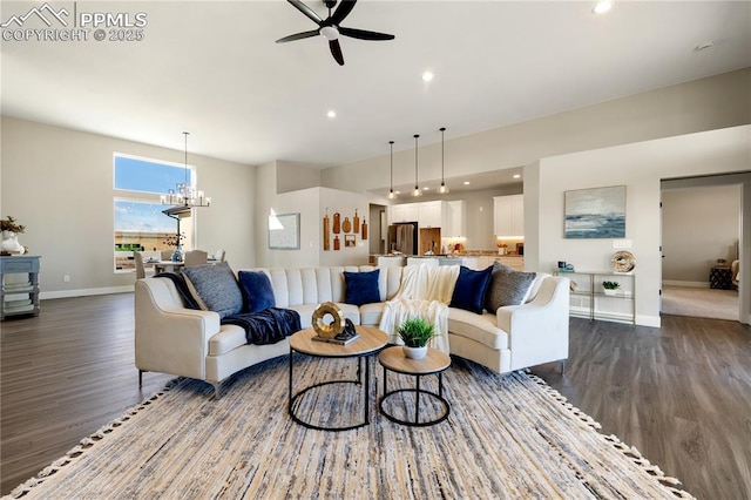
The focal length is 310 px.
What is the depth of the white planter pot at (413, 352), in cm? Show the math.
Opposite edges: (403, 352), (427, 352)
Physical size ≈ 16.8 cm
Apparent size = 427 - 403 = 24 px
Distance = focal length × physical size / apparent size = 310 × 16.8 / 24 = 217.0 cm
